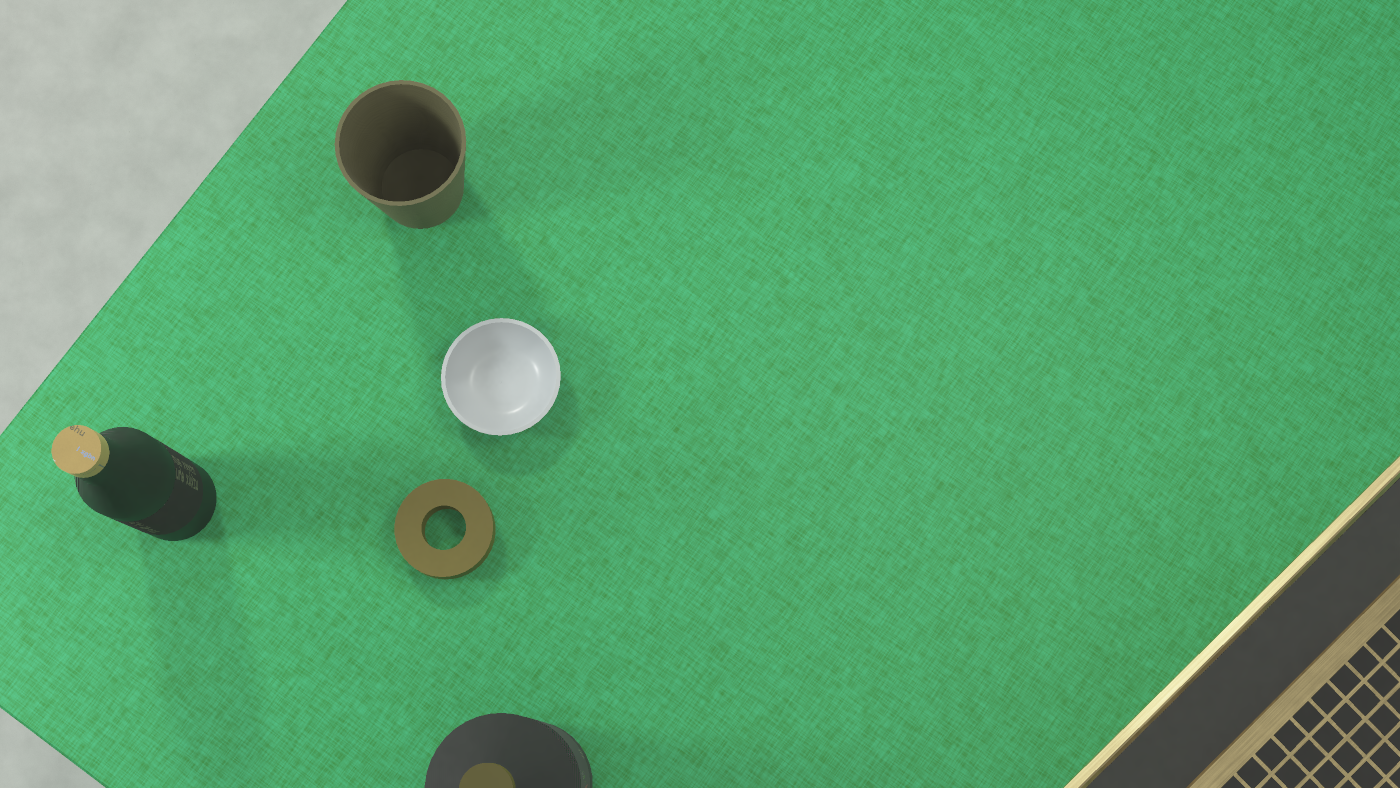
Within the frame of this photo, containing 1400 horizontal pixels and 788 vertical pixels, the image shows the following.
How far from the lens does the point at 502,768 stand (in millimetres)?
1057

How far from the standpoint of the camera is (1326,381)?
141.9 cm

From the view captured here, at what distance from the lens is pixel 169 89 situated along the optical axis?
2351 millimetres

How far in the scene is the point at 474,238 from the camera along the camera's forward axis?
1434mm

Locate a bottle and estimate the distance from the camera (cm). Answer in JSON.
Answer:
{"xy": [137, 480], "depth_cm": 123.4}

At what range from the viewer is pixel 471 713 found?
4.491 ft

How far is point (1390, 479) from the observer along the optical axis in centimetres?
120.7

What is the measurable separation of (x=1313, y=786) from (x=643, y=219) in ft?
2.065

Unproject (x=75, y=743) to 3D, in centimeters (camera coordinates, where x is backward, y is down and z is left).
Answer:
(-136.3, 24.7, 44.2)

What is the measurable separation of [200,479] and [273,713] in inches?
6.86

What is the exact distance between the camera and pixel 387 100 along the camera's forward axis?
136.2cm

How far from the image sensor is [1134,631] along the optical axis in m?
1.384

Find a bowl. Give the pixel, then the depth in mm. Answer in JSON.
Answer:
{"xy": [500, 376], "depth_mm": 1411}

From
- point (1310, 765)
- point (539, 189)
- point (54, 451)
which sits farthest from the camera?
point (539, 189)

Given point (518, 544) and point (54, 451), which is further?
point (518, 544)

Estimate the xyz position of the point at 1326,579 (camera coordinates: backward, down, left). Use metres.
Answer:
(-1.248, 0.120, -0.406)

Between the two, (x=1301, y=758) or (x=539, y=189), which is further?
(x=539, y=189)

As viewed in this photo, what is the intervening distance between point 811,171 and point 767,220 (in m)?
0.051

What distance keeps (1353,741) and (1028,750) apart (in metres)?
0.228
